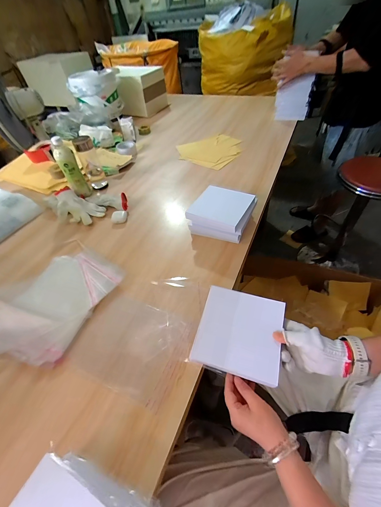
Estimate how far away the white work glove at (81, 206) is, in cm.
80.7
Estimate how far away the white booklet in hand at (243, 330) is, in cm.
43.5
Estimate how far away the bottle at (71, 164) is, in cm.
83.0
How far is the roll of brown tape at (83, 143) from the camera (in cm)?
83.9
